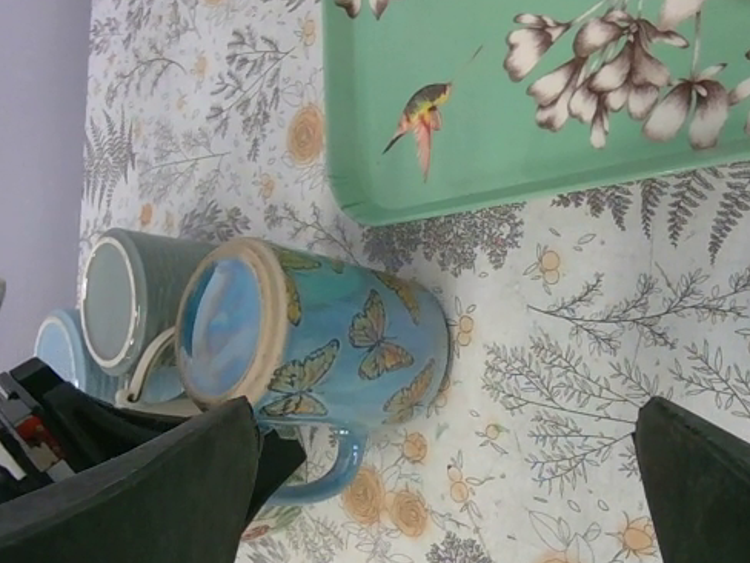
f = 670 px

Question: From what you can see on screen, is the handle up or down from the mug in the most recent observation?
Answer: down

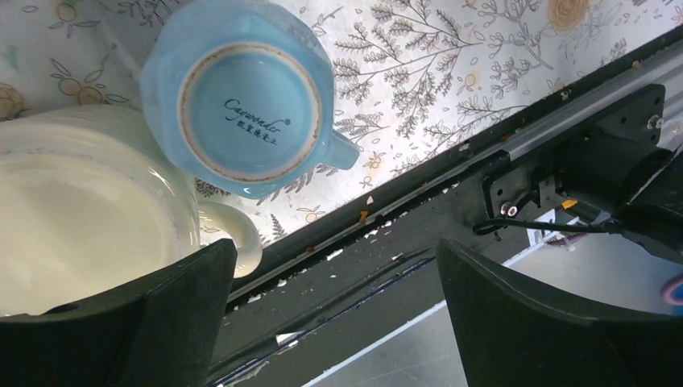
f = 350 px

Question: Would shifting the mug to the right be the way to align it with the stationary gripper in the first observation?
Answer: yes

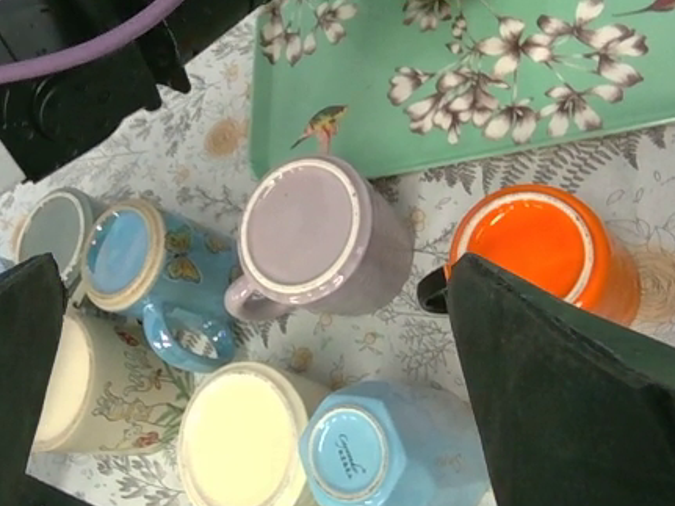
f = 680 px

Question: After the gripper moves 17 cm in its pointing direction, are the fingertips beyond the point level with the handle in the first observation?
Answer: yes

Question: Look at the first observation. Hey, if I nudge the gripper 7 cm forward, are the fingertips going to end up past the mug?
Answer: no

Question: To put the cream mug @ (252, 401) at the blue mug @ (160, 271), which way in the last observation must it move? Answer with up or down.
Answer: up

